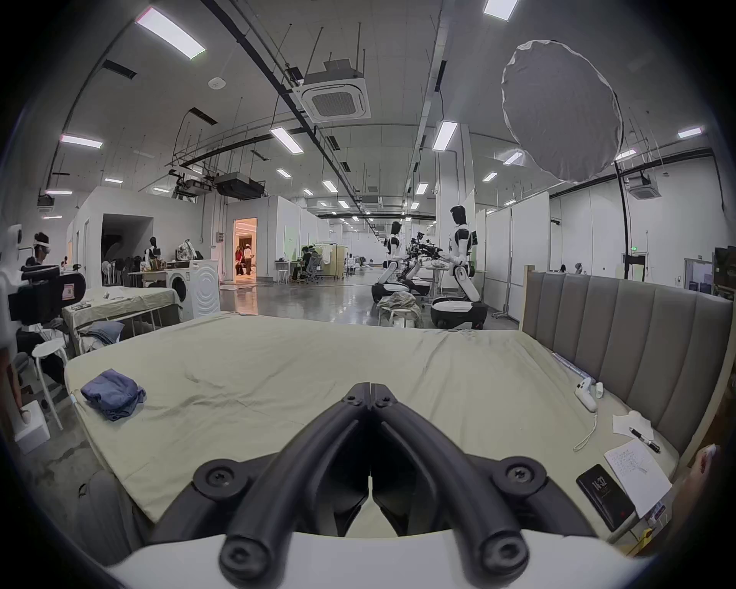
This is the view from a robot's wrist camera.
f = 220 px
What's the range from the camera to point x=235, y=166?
6.54 metres

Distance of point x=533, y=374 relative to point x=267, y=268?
7.97 metres

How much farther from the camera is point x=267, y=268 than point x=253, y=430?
6.90 metres

